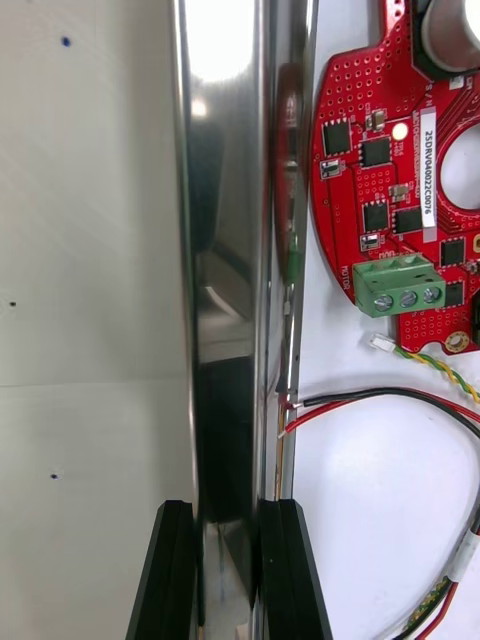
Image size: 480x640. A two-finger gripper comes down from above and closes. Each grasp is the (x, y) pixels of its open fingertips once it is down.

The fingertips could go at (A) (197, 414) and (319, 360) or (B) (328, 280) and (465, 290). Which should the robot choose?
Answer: B

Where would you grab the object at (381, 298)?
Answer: [[333, 329], [460, 244]]

